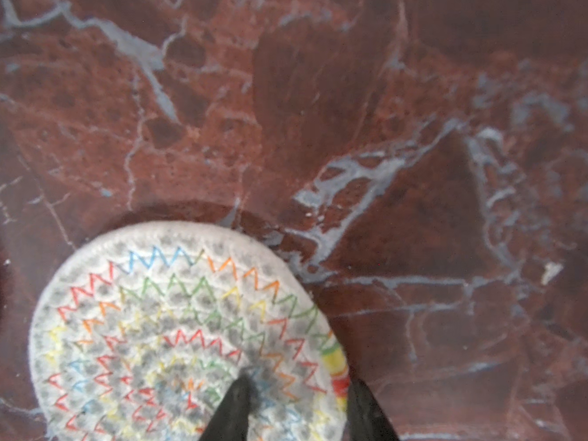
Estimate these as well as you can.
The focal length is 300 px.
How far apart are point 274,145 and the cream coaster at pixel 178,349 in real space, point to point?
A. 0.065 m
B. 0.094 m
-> A
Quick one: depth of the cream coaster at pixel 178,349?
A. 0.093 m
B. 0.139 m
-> A
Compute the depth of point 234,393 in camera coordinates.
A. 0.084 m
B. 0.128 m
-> A
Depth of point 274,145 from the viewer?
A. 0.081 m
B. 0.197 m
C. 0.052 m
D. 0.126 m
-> A
